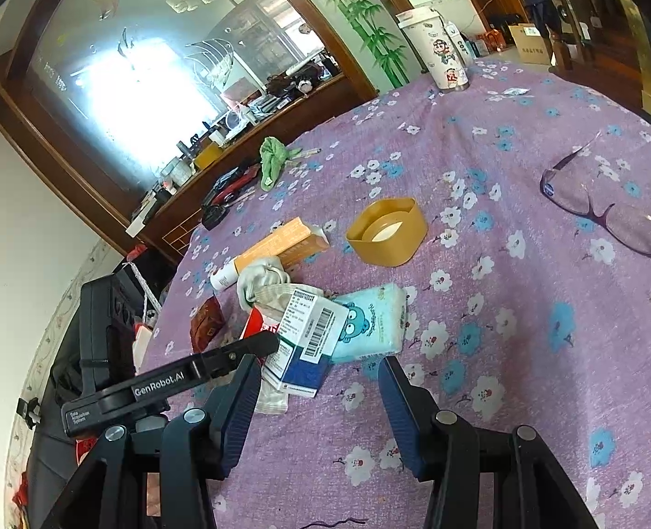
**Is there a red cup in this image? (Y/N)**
N

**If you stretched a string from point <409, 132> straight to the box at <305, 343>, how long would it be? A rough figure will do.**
As the crow flies, point <409, 132> to the box at <305, 343> is 38 cm.

